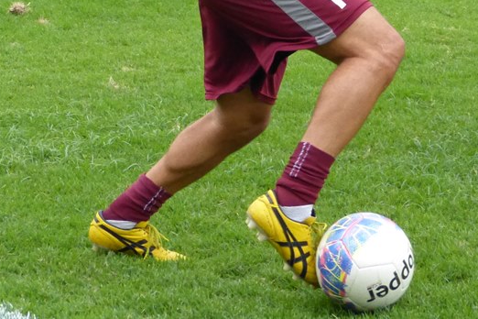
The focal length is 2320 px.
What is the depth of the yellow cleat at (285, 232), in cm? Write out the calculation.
Endpoints: (246, 211), (318, 283)
Physical size: about 23.3 cm
Size in the image = sqrt((318 - 246)^2 + (283 - 211)^2) = 102 px
Distance from the camera = focal length * physical size / size in the image = 2320 * 23.3 / 102 = 530.0 cm
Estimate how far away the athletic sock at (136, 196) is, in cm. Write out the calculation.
Endpoints: (106, 220), (148, 178)
Physical size: about 14.6 cm
Size in the image = sqrt((148 - 106)^2 + (220 - 178)^2) = 59 px
Distance from the camera = focal length * physical size / size in the image = 2320 * 14.6 / 59 = 574.1 cm
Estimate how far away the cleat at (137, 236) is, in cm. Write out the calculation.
Endpoints: (88, 236), (185, 256)
Physical size: about 24.0 cm
Size in the image = sqrt((185 - 88)^2 + (256 - 236)^2) = 99 px
Distance from the camera = focal length * physical size / size in the image = 2320 * 24.0 / 99 = 562.4 cm
